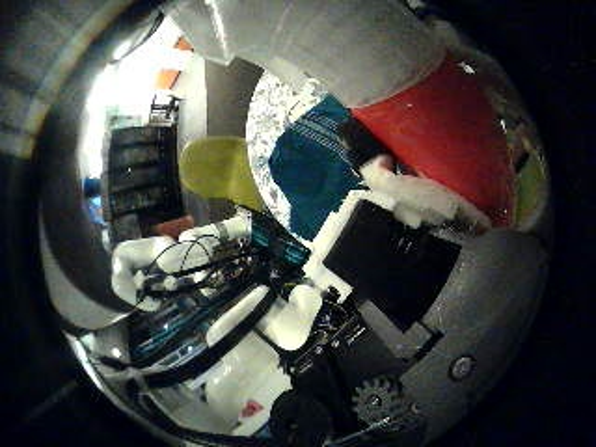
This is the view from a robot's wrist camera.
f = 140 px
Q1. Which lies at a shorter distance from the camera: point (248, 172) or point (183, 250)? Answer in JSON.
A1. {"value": "point (183, 250)"}

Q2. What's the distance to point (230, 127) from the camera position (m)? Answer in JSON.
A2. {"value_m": 1.667}

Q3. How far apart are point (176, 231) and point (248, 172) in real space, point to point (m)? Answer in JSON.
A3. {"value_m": 2.468}

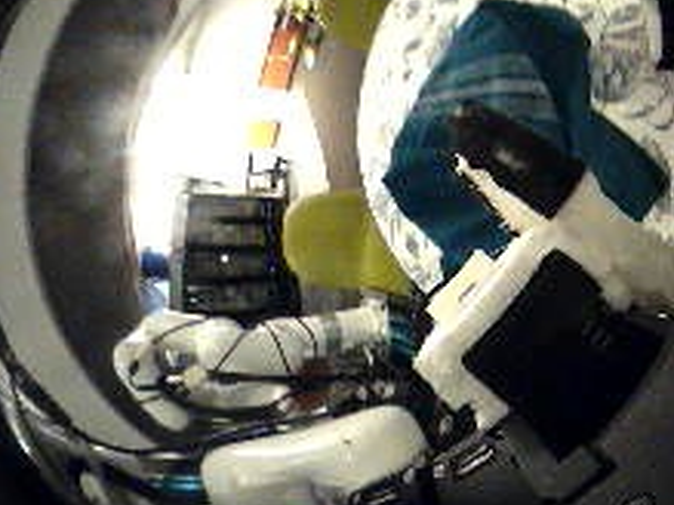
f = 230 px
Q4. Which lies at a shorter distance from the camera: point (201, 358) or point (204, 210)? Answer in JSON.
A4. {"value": "point (201, 358)"}

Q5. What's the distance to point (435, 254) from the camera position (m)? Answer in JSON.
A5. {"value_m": 0.369}

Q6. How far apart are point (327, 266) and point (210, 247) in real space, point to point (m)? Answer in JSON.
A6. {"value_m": 3.224}

